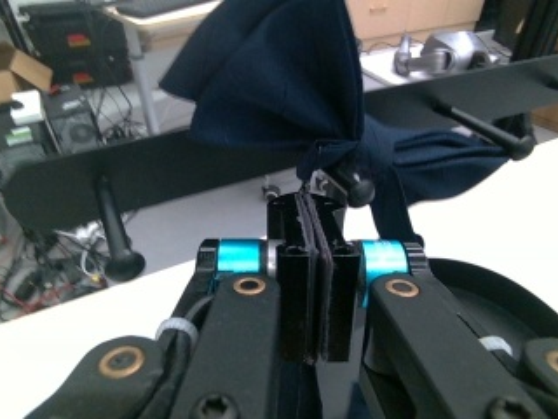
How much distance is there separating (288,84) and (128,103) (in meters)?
2.290

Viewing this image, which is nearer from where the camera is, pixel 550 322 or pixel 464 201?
pixel 550 322

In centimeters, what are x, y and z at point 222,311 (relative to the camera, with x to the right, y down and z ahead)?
(-1.0, 1.7, 6.4)

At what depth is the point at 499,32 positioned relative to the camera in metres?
2.917

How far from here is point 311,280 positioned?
8.3 centimetres

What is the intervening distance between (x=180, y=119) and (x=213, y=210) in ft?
2.458

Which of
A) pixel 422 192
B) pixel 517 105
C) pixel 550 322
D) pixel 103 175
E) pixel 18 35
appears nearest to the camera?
pixel 103 175

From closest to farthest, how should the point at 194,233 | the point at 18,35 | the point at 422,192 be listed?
the point at 422,192
the point at 194,233
the point at 18,35

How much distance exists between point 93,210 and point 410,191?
0.108 metres

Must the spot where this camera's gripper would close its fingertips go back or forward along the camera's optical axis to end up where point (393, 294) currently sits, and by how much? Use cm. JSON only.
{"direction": "back", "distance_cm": 4.4}

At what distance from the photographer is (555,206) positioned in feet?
1.293

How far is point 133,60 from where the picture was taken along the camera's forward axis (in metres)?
1.468

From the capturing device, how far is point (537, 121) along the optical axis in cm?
188.5

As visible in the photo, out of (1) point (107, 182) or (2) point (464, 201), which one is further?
(2) point (464, 201)

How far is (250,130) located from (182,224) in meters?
1.328

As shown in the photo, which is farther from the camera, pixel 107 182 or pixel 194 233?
pixel 194 233

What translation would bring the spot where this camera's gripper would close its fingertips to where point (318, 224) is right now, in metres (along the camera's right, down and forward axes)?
(0.004, -0.004, -0.018)

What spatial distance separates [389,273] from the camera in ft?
0.271

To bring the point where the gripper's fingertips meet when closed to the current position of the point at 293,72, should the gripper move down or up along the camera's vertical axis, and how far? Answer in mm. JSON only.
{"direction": "up", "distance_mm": 50}

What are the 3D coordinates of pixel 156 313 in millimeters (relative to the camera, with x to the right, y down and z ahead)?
(-102, 86, 311)

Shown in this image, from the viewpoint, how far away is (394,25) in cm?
286.8

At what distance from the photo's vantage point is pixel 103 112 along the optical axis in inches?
80.71

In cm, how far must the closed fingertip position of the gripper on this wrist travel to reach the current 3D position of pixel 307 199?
1.2

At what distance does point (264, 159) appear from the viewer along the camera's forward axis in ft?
0.398

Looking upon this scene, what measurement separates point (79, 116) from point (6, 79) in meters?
0.788

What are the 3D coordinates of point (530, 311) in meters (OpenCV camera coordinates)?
(0.177, 0.072, 0.272)
